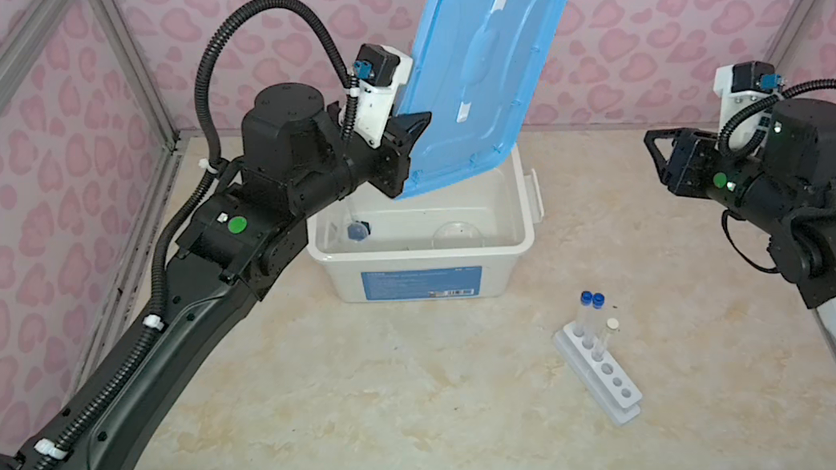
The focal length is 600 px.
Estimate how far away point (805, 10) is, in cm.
102.7
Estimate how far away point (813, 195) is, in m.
0.503
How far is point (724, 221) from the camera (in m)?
0.618
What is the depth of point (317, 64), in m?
1.143
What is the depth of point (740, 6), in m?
1.054
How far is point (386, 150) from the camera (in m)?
0.575
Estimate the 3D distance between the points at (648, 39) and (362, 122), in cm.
74.9
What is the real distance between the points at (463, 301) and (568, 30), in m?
0.524
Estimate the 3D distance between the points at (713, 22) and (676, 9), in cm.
8.0
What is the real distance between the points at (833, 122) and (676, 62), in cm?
69.5
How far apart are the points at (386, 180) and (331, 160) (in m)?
0.067
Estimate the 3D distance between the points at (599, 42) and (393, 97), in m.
0.679
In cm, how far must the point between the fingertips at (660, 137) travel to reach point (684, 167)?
11.0
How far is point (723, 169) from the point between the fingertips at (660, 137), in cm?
12.2
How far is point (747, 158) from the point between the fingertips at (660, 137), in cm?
12.9
